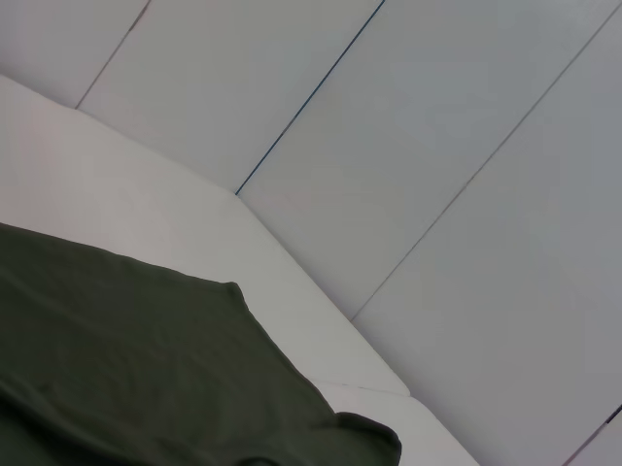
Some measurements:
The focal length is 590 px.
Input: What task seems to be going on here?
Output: Probably handling or folding cloth
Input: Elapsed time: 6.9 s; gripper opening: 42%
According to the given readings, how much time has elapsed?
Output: 6.9 s
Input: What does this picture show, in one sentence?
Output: A dark green piece of fabric lies on a plain white surface, with a pale grey panelled backdrop marked by thin seams.
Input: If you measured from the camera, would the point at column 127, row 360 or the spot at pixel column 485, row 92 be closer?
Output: the point at column 127, row 360
